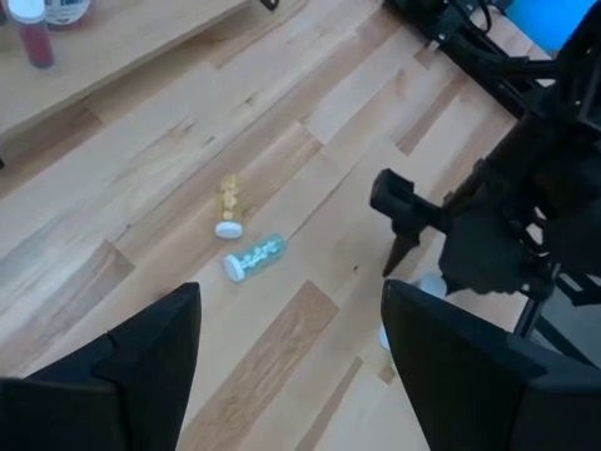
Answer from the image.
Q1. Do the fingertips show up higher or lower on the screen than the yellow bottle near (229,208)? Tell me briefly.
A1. The fingertips are lower in the photo.

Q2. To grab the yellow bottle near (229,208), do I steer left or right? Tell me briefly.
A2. I'm going with left.

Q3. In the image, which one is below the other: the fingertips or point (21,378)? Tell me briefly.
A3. Point (21,378) appears below the fingertips in the image.

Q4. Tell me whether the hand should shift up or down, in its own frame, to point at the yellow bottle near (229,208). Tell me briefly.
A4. Shift down.

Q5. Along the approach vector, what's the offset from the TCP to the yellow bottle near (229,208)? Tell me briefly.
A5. 0.312 meters more.

